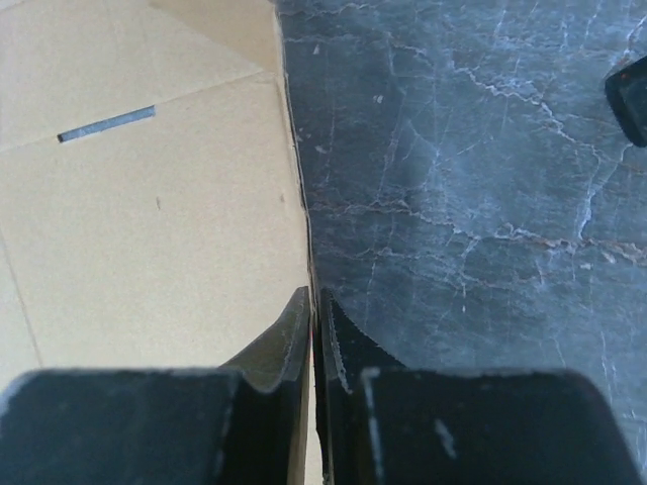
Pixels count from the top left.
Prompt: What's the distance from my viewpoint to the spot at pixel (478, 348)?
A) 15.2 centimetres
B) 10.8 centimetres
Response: A

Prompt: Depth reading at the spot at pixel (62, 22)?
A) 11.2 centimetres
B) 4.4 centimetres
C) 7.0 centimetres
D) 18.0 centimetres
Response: D

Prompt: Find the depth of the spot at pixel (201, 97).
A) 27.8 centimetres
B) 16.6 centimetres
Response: B

